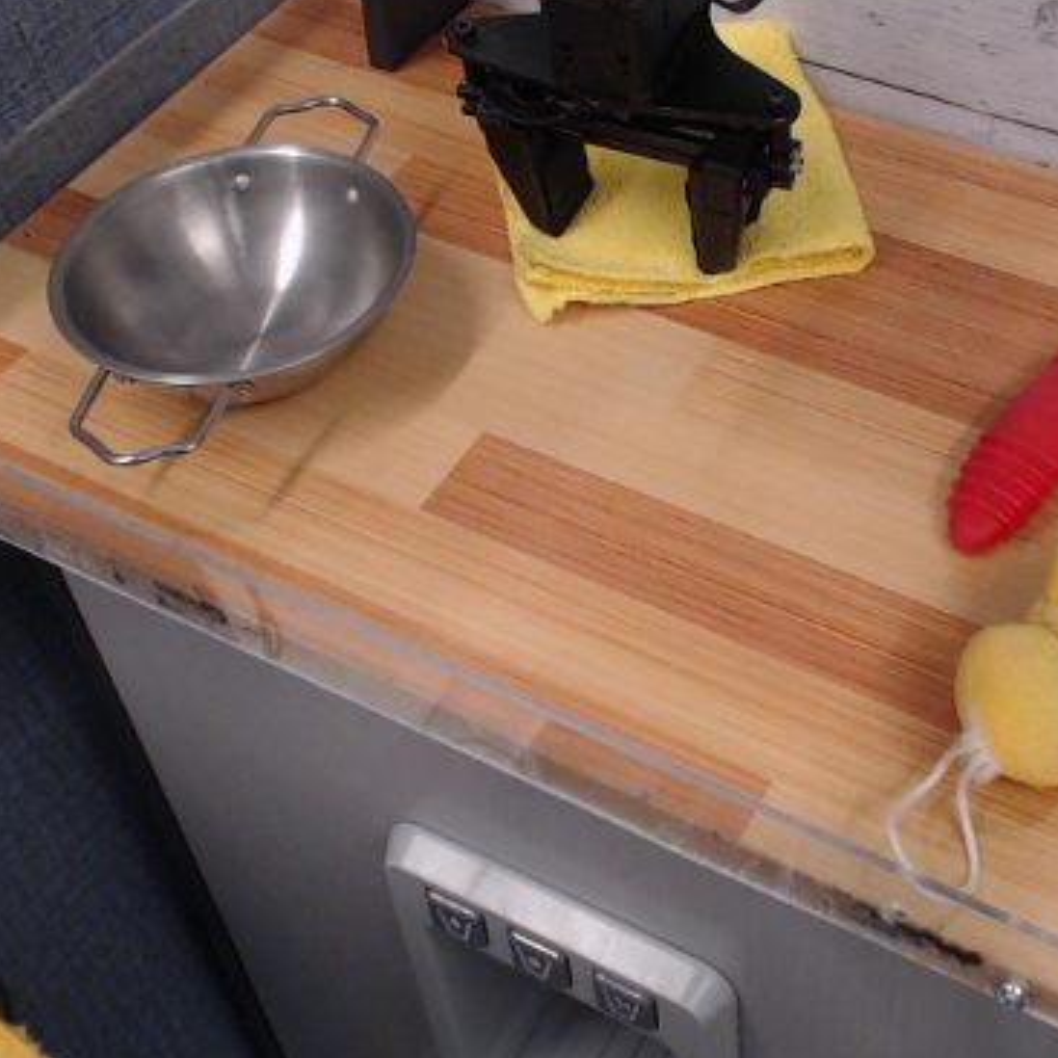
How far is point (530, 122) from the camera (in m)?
0.485
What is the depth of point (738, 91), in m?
0.461
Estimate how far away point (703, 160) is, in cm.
46.7
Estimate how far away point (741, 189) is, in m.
0.471
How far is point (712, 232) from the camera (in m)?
0.485
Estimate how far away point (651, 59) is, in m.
0.452
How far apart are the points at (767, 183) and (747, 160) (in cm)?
1.0
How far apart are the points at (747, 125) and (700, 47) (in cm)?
2.5
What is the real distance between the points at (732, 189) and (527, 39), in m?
0.071
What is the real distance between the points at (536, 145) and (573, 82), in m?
0.034
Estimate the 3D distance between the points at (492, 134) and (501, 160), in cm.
1.0
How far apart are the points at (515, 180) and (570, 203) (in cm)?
3.1
